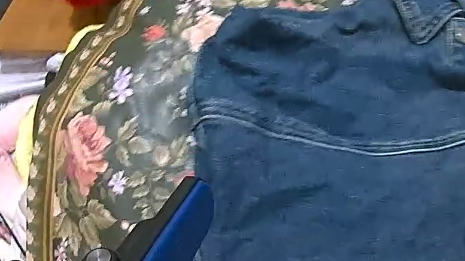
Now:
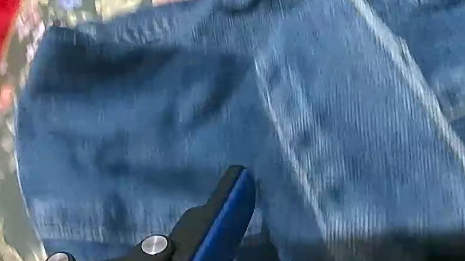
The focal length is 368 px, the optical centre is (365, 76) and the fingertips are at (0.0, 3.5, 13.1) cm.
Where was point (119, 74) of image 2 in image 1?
[277, 45]
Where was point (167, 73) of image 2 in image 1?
[304, 51]
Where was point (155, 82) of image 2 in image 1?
[296, 54]
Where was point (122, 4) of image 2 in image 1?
out of view
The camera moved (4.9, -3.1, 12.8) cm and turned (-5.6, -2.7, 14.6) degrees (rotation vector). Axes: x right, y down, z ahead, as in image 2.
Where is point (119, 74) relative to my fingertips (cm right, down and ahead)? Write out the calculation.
Match in image 1: (277, 45)
Lens distortion: too large to triangulate
Depth by eye ≈ 12.8 cm
Right of the camera ≈ -10.2 cm
Down from the camera ≈ -0.1 cm
From the fingertips = (right, down, depth) - fingertips = (-10.2, -0.1, 12.8) - (0.0, 3.5, 13.1) = (-10.2, -3.6, -0.3) cm
Would the fingertips close on that exact spot? no
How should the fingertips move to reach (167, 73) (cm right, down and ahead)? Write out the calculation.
Match in image 1: (304, 51)
Lens distortion: too large to triangulate
Depth by eye ≈ 14.0 cm
Right of the camera ≈ -8.4 cm
Down from the camera ≈ -0.2 cm
From the fingertips = (right, down, depth) - fingertips = (-8.4, -0.2, 14.0) - (0.0, 3.5, 13.1) = (-8.4, -3.7, 0.9) cm
Would the fingertips close on that exact spot? no
